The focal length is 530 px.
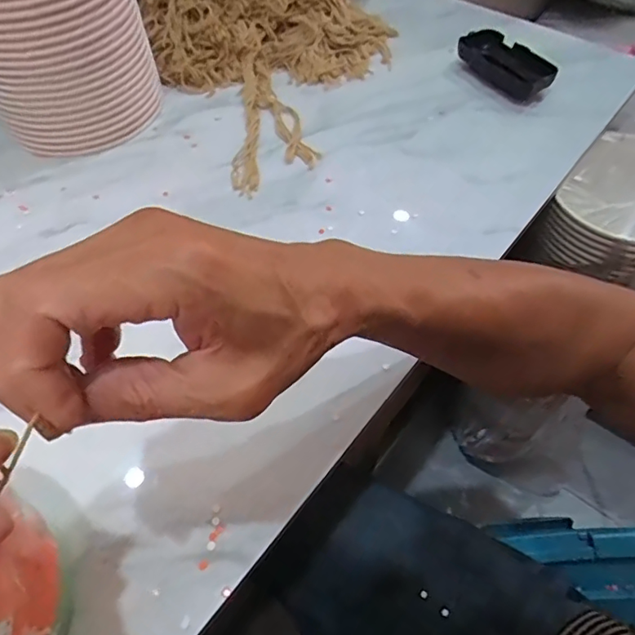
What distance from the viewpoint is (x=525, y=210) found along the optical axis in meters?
0.461

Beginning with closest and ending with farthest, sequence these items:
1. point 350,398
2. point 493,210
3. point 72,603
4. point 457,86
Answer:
point 72,603
point 350,398
point 493,210
point 457,86

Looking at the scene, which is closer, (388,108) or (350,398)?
(350,398)

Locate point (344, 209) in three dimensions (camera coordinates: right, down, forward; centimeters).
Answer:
(2.4, -9.7, 47.0)

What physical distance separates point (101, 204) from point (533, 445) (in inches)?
26.59

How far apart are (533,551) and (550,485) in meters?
0.354

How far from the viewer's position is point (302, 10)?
23.61 inches

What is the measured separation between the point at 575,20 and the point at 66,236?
4.785 ft

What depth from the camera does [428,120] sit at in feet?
1.784

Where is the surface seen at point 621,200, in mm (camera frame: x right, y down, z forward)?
(286, -110, 494)

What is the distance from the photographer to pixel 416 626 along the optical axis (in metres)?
0.456

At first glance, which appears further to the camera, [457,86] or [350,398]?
[457,86]

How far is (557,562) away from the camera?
0.593m

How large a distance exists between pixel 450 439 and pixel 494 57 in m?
0.631

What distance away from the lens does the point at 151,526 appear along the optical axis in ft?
1.048

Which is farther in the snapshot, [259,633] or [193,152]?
[259,633]

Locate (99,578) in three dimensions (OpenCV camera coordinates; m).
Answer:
(-0.126, 0.151, 0.304)

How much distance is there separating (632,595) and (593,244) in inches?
15.09

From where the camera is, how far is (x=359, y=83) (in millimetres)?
581

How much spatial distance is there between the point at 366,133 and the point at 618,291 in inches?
11.72

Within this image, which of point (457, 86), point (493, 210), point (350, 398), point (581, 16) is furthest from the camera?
point (581, 16)

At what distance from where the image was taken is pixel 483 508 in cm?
93.1

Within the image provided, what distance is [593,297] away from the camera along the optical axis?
317 mm
